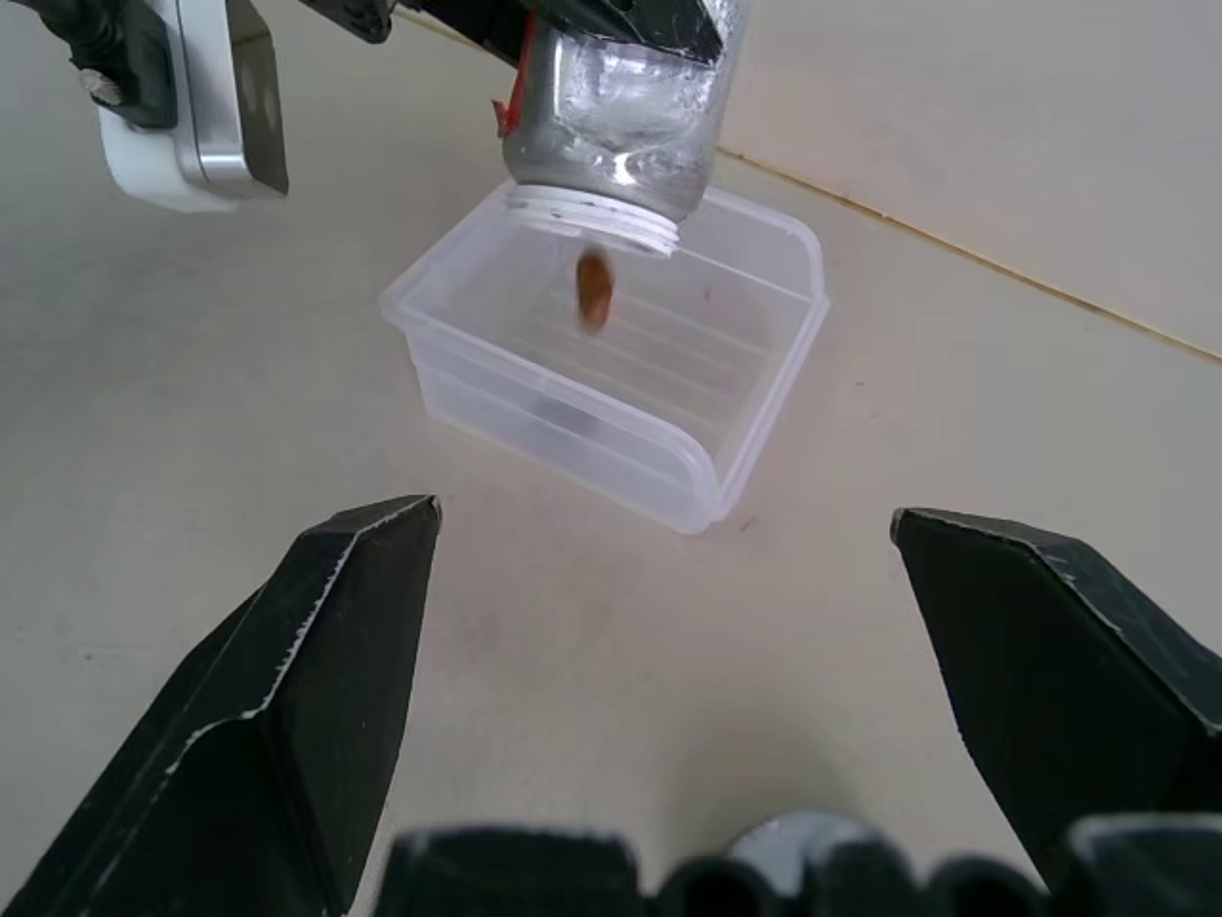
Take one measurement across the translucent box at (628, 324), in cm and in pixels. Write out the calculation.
Actual size ≈ 11.3 cm
Opposite edges: (446, 238), (784, 398)
Size in pixels = √((784 - 446)² + (398 - 238)²) = 374 px
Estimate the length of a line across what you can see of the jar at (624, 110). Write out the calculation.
Actual size ≈ 4.8 cm
Opposite edges: (518, 88), (718, 131)
Size in pixels = √((718 - 518)² + (131 - 88)²) = 205 px
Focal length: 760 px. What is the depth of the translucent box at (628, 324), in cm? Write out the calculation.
Depth = focal length × actual size / size in pixels = 760 × 11.3 / 374 = 23.0 cm
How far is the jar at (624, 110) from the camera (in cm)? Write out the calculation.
Depth = focal length × actual size / size in pixels = 760 × 4.8 / 205 = 17.8 cm
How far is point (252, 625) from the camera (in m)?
0.07
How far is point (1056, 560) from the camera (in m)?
0.07
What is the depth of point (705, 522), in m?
0.22
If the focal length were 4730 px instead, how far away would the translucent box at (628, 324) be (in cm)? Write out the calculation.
Depth = focal length × actual size / size in pixels = 4730 × 11.3 / 374 = 142.9 cm
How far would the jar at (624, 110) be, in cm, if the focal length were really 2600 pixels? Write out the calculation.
Depth = focal length × actual size / size in pixels = 2600 × 4.8 / 205 = 60.9 cm
